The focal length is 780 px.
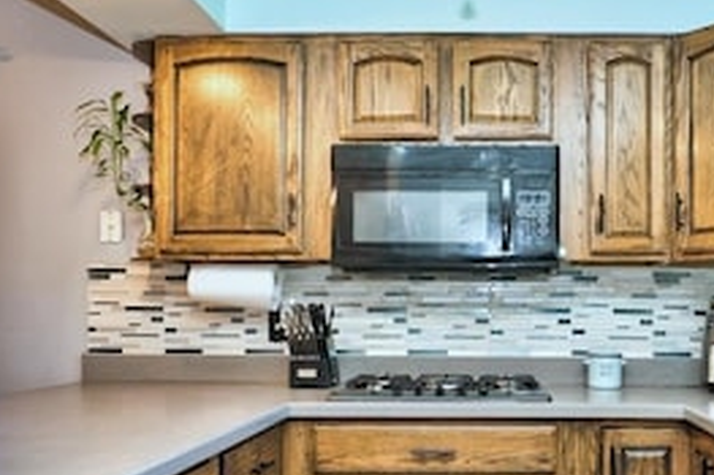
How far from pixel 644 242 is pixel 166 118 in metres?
1.62

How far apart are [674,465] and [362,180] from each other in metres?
1.29

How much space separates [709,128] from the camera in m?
2.34

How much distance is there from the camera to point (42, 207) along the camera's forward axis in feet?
10.1

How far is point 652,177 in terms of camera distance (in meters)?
2.44

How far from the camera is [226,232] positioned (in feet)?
8.86

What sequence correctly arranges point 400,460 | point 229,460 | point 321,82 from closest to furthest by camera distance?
point 229,460 < point 400,460 < point 321,82

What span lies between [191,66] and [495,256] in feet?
3.93

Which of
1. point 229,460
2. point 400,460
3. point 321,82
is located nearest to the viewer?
point 229,460

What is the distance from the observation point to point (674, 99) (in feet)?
8.03

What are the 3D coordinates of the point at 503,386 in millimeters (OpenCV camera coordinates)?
(479, 485, 2461)

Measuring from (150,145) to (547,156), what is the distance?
1.37 meters

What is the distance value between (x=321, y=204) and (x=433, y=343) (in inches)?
24.8

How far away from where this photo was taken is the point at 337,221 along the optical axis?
2568 millimetres

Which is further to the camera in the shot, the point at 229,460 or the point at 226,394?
the point at 226,394

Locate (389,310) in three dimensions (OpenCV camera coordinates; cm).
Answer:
(13, 27, 282)

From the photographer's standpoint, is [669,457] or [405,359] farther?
[405,359]

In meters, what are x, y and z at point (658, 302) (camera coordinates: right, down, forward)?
(1.08, 0.23, 2.65)

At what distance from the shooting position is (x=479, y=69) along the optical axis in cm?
259

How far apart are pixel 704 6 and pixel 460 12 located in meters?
0.84

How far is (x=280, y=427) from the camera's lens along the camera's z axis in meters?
2.25

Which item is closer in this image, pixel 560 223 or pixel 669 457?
pixel 669 457

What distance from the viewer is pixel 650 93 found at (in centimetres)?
247
